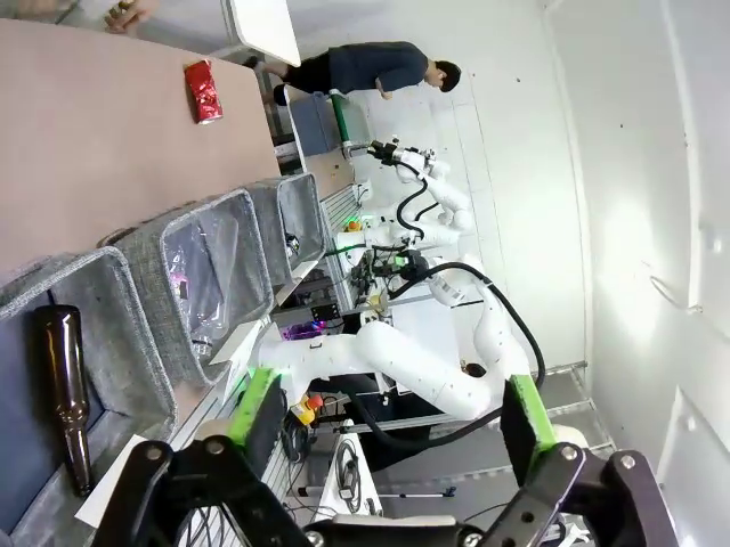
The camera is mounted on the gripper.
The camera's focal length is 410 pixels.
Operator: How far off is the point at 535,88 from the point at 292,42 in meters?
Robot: roughly 2.62 m
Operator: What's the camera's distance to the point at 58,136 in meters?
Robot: roughly 0.39 m
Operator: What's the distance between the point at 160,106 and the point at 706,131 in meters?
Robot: roughly 2.14 m
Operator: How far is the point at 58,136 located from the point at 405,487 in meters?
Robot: roughly 3.35 m
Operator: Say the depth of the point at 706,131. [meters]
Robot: roughly 1.37 m
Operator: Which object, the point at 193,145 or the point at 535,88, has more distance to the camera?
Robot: the point at 535,88
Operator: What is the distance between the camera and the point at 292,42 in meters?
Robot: roughly 1.43 m
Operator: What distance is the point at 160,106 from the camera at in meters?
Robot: roughly 0.60 m
